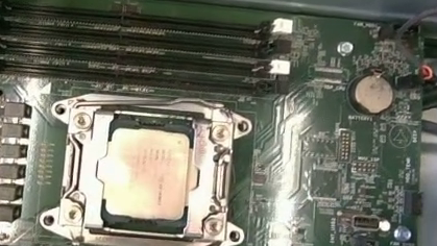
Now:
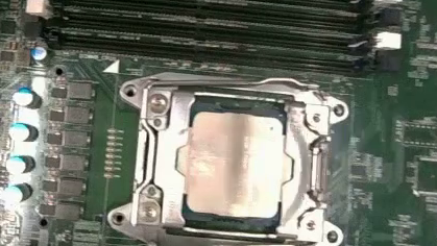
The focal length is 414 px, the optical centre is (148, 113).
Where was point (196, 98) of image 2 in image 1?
[116, 116]
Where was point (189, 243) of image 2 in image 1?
[109, 241]
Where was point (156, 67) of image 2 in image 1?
[84, 88]
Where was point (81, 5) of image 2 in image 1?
[18, 35]
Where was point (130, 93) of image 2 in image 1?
[60, 111]
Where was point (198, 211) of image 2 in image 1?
[116, 213]
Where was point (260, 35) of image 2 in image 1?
[174, 61]
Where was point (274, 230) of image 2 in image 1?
[182, 231]
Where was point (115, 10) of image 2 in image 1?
[48, 39]
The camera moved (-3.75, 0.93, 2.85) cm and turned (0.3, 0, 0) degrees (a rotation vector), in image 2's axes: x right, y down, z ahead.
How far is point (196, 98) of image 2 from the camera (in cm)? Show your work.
Same point in image 1: (116, 116)
Lens distortion: small
With the camera's turn undone = (116, 116) rotated by (-0.3, 0, 0) degrees = (116, 118)
Disparity in x = 116 - 196 = -80 px
Pixels from centre = 116 - 148 = -32 px
Depth = (focal length × move right - pixels from centre × move ahead) / disparity = (414 × (-3.75) - (-32) × 2.85) / (-80) = (-1552.5 - (-91.2)) / (-80) = -1461.3 / (-80) = 18.3 cm
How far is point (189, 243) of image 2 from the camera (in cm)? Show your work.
Same point in image 1: (109, 241)
Lens distortion: small
With the camera's turn undone = (109, 241) rotated by (-0.3, 0, 0) degrees = (109, 243)
Disparity in x = 109 - 189 = -80 px
Pixels from centre = 109 - 148 = -39 px
Depth = (focal length × move right - pixels from centre × move ahead) / disparity = (414 × (-3.75) - (-39) × 2.85) / (-80) = (-1552.5 - (-111.15)) / (-80) = -1441.35 / (-80) = 18.0 cm
